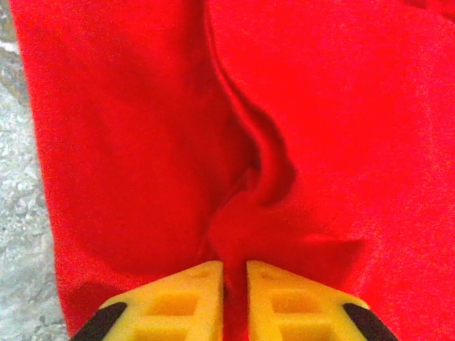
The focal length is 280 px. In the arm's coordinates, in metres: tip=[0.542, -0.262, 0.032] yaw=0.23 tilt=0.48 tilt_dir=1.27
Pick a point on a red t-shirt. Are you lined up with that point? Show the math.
Red t-shirt: pixel (142, 142)
Going straight down, the gripper lands at: (233, 273)
Gap right in the image ≈ -0.030 m
Gap up in the image ≈ 0.045 m
Image right, in the arm's axes = (cos(yaw), sin(yaw)) = (cos(0.23), sin(0.23)) = (0.974, 0.228)
Image up, in the arm's axes = (-sin(yaw), cos(yaw)) = (-0.228, 0.974)
Move = gap right × image right + gap up × image up = -0.030 × (0.974, 0.228) + 0.045 × (-0.228, 0.974) = (-0.039, 0.037) m
Target = tip + move = (0.542, -0.262) + (-0.039, 0.037) = (0.503, -0.225) m
Distance to move = √((-0.039)² + 0.037²) = 0.054 m
Lined up (within 0.02 m)? 0.054 ≥ 0.02, so no
